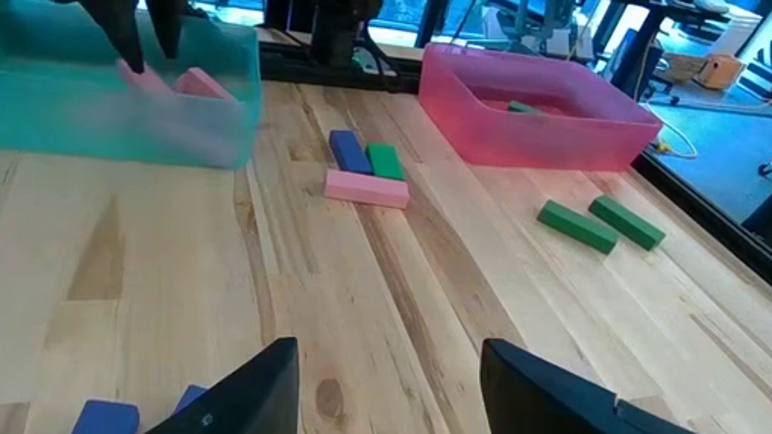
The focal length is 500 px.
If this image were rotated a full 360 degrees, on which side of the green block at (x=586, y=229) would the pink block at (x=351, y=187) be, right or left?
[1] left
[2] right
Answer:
[1] left
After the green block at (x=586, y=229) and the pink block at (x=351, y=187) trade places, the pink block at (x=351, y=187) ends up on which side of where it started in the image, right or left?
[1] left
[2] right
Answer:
[2] right
